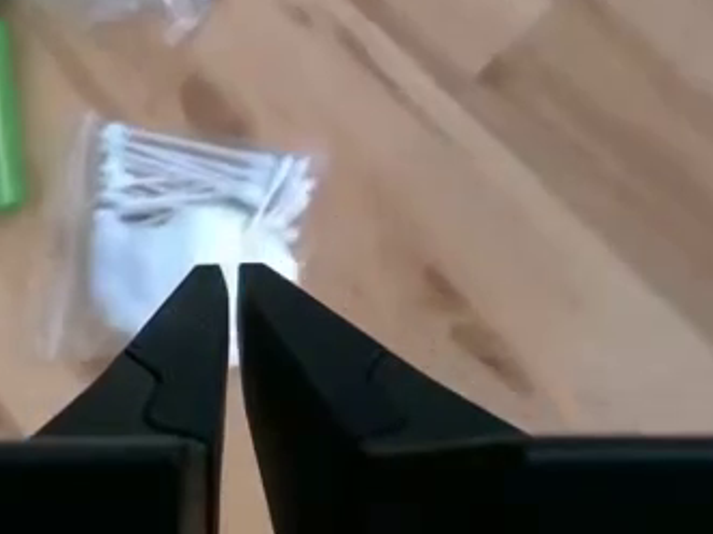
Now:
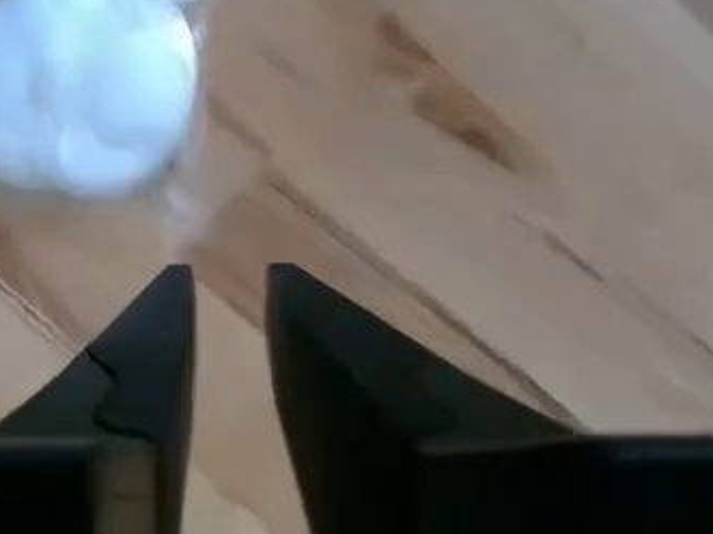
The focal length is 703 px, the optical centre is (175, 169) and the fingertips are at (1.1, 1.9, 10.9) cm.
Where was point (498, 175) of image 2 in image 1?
[509, 394]
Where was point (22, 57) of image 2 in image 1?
[174, 264]
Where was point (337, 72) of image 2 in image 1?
[395, 302]
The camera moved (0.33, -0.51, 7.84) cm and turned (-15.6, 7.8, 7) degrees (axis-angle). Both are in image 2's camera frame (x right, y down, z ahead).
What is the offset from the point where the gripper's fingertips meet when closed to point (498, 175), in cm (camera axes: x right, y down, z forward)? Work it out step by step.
In image 1: (509, 394)
Lens distortion: small
With the camera's turn undone = (509, 394) rotated by (15.6, -7.8, -7) degrees = (399, 157)
Parallax in x = 399 - 498 = -99 px
Pixels from centre = 399 - 175 = 224 px
Depth = (focal length * move right - pixels from centre * move ahead) / parallax = (703 * 0.33 - 224 * 7.84) / (-99) = (231.99 - 1756.16) / (-99) = -1524.17 / (-99) = 15.4 cm
Right of the camera = (x - centre x) * depth / focal length = (498 - 175) * 15.4 / 703 = 7.1 cm
Down from the camera = (y - centre y) * depth / focal length = (175 - 169) * 15.4 / 703 = 0.1 cm
Offset = (right, down, depth) - fingertips = (7.1, 0.1, 15.4) - (1.1, 1.9, 10.9) = (6.0, -1.8, 4.5) cm
Would closing now pinch that exact spot? no
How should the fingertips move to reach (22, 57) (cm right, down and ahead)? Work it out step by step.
In image 1: (174, 264)
Lens distortion: small
With the camera's turn undone = (174, 264) rotated by (15.6, -7.8, -7) degrees = (77, 77)
Parallax in x = 77 - 22 = 55 px
Pixels from centre = 77 - 175 = -98 px
Depth = (focal length * move right - pixels from centre * move ahead) / parallax = (703 * 0.33 - (-98) * 7.84) / 55 = (231.99 - (-768.32)) / 55 = 1000.31 / 55 = 18.2 cm
Right of the camera = (x - centre x) * depth / focal length = (22 - 175) * 18.2 / 703 = -4.0 cm
Down from the camera = (y - centre y) * depth / focal length = (57 - 169) * 18.2 / 703 = -2.9 cm
Offset = (right, down, depth) - fingertips = (-4.0, -2.9, 18.2) - (1.1, 1.9, 10.9) = (-5.1, -4.8, 7.3) cm
Would closing now pinch that exact spot? no
